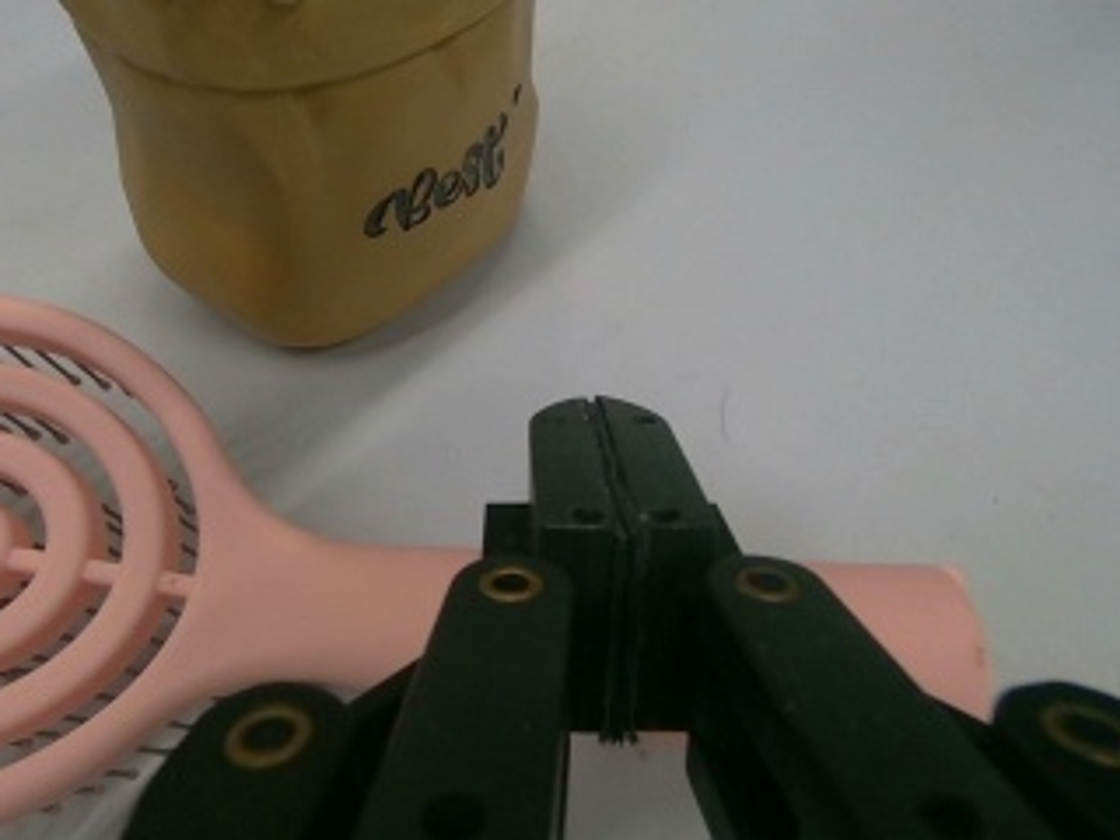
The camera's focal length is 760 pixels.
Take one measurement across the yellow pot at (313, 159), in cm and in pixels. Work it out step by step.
True size ≈ 7.6 cm
Opposite edges: (120, 173), (526, 173)
Apparent size = 526 − 120 = 406 px
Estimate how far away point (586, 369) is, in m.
0.158
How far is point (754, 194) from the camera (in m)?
0.185
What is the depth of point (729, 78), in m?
0.206
